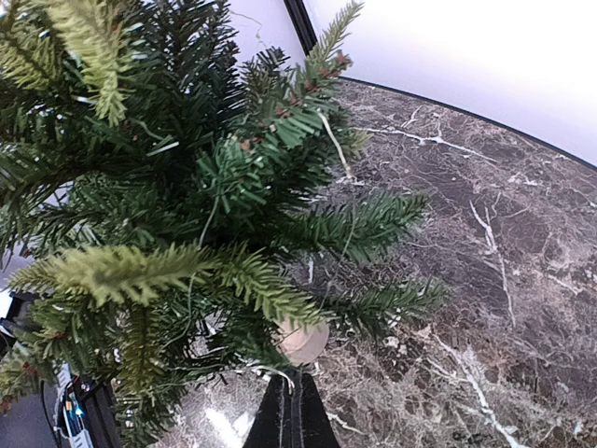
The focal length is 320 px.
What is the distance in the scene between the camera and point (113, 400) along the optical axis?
361 mm

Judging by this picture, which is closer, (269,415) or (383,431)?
(269,415)

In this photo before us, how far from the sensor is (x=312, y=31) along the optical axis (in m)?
0.647

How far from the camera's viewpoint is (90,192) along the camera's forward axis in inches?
4.92

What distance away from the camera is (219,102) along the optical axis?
15.9 cm

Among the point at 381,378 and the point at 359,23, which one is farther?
the point at 359,23

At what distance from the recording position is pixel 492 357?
0.826 ft

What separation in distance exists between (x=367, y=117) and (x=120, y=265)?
53.1cm

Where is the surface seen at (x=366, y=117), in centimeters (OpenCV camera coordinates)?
(13.6, -19.2, 54.1)

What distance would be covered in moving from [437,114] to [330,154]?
453 mm

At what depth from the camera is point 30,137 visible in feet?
0.303

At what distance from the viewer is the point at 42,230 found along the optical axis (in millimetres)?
120

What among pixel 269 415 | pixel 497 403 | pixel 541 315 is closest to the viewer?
pixel 269 415

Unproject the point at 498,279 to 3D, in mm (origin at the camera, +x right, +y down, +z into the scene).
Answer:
(228, 60, 295)

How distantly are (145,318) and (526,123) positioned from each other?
56.1cm

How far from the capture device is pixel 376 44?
54.3 centimetres

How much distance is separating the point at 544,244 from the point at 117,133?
413mm

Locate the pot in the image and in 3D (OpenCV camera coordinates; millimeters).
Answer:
(303,341), at (13, 111, 291)
